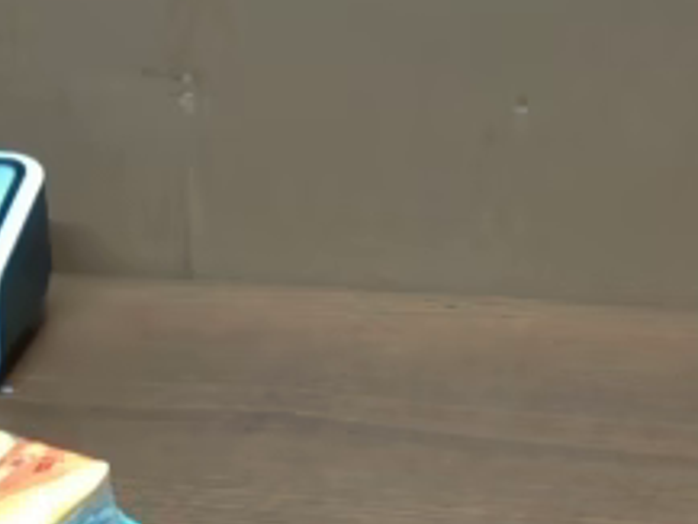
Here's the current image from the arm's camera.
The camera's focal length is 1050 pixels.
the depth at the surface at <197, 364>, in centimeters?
54.1 cm
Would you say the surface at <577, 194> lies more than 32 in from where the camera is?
No
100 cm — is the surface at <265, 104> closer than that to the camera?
Yes
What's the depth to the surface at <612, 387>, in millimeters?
526 mm
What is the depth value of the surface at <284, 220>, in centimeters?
62.9 cm
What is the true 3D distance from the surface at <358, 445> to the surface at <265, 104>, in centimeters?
22.4 cm
